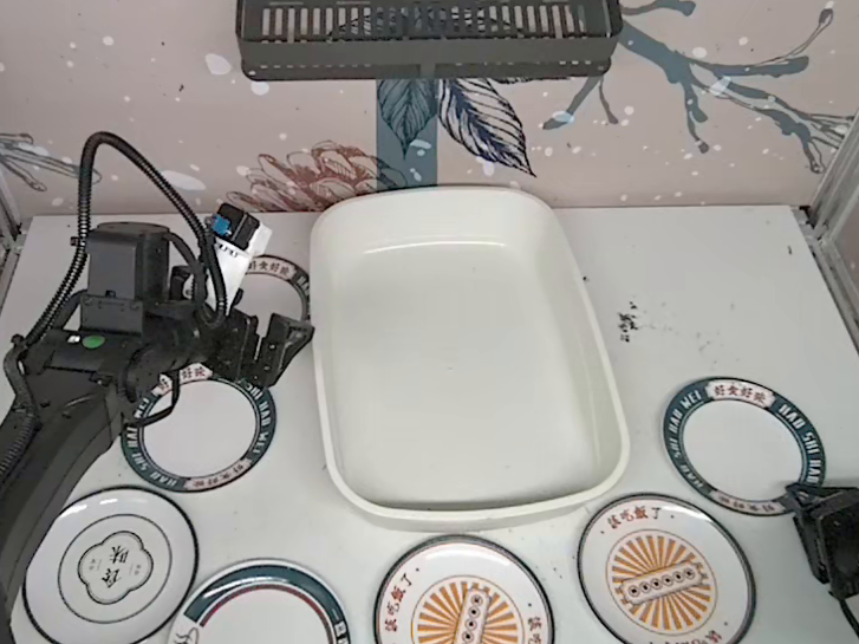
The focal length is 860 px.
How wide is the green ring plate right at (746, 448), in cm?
17.6
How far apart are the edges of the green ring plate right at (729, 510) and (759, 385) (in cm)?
16.7
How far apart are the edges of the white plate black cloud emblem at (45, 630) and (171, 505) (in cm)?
17.1
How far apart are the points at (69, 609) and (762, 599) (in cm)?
71.2
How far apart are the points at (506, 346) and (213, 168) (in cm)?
48.4
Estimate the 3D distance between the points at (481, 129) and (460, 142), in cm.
3.4
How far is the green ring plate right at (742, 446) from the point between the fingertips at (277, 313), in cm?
56.3
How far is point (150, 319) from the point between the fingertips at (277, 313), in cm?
17.5
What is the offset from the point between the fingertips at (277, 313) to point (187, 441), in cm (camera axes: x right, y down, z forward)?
-12.0, 15.2, 14.5
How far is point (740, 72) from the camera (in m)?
1.103
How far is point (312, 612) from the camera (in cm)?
87.4
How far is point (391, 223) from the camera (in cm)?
110.9
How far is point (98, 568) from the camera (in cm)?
90.8
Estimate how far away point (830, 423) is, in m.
1.019
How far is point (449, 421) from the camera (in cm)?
101.4
